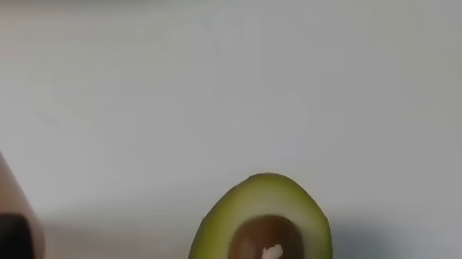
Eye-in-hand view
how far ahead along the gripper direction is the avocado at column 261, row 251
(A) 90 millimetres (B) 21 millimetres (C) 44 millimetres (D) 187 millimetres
(D)
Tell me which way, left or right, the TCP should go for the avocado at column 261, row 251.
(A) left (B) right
(A)
